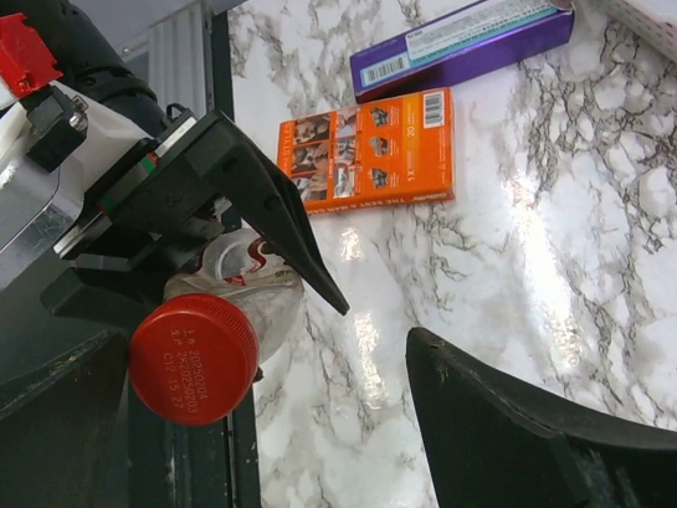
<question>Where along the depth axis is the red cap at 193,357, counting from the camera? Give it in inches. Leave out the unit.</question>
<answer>5.7</answer>
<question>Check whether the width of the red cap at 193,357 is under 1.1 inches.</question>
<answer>no</answer>
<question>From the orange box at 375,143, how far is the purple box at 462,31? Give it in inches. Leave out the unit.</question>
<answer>4.8</answer>
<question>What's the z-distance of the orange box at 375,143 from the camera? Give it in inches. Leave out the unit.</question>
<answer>18.1</answer>
